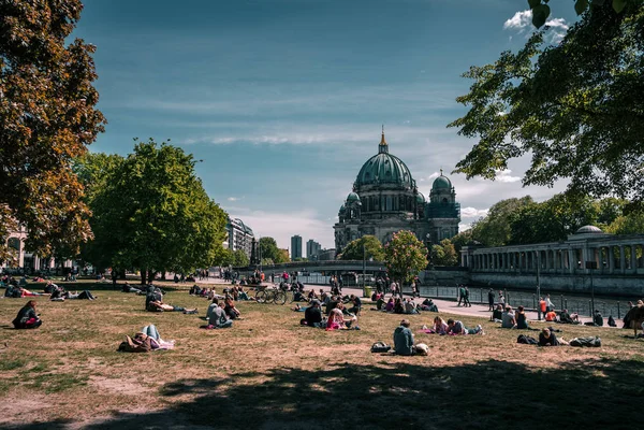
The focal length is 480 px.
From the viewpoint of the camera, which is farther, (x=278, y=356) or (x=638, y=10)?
(x=278, y=356)

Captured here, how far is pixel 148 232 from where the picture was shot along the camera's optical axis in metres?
38.7

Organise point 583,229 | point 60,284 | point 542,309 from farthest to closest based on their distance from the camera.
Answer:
1. point 583,229
2. point 60,284
3. point 542,309

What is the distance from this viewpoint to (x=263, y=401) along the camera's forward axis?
30.5 feet

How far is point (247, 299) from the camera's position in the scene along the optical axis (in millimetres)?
33875

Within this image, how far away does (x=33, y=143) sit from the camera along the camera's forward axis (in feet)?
46.0

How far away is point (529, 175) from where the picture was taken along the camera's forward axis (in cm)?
1656

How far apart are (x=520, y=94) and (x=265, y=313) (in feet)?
54.9

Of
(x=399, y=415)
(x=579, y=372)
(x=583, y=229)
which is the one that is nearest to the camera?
(x=399, y=415)

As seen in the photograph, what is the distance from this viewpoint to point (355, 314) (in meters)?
24.1

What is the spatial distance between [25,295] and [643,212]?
3291 centimetres

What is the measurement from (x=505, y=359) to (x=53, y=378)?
38.5ft

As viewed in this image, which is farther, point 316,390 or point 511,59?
point 511,59

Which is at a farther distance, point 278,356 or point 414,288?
point 414,288

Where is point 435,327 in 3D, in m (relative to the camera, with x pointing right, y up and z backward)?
(4.59, -4.55, -19.61)

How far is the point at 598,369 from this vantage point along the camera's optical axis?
41.9 ft

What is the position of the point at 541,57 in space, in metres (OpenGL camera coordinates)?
(5.81, 4.16, -12.80)

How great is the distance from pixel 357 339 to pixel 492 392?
7.77m

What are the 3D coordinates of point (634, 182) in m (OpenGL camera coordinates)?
(9.36, 0.98, -14.48)

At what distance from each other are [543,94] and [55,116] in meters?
14.1

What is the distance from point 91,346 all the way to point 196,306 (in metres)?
12.6

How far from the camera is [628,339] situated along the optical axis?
1939 centimetres

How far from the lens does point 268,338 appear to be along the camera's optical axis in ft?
55.8
